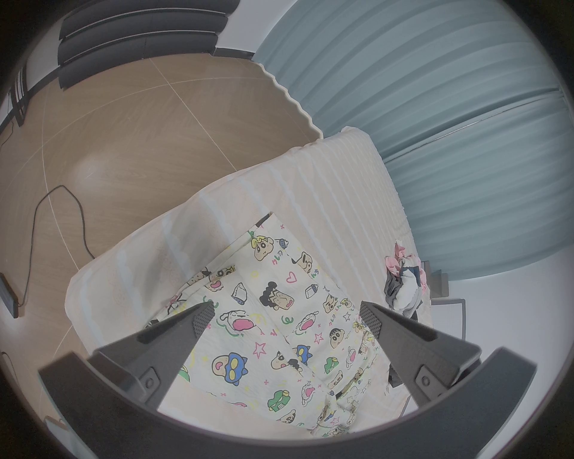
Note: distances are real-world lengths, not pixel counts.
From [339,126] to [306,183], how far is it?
125.7 centimetres

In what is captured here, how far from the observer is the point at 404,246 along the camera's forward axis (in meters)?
0.84

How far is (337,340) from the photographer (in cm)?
30.5

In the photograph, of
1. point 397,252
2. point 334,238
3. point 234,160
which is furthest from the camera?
point 234,160

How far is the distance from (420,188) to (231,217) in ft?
5.14

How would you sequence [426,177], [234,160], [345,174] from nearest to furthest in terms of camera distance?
1. [345,174]
2. [234,160]
3. [426,177]

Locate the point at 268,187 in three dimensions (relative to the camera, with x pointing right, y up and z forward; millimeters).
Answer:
(-37, 82, 298)

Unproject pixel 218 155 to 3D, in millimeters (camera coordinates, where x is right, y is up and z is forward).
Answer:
(-344, 373, 699)

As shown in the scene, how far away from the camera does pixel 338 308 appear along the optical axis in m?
0.33

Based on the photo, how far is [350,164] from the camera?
0.57 meters

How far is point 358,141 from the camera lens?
0.75 meters

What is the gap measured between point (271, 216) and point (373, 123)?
1.36 m

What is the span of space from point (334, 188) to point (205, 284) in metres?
0.41

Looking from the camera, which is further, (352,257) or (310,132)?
(310,132)

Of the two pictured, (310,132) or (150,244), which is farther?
(310,132)

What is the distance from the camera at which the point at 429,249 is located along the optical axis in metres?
1.34

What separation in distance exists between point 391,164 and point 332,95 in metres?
0.79

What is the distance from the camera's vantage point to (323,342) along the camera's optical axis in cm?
27.8

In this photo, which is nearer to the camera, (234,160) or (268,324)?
(268,324)

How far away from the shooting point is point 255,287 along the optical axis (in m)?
0.23

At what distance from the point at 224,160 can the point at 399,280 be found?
3.179ft

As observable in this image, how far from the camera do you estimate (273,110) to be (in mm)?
1050

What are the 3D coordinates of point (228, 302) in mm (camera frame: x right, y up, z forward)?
(-79, -99, 190)
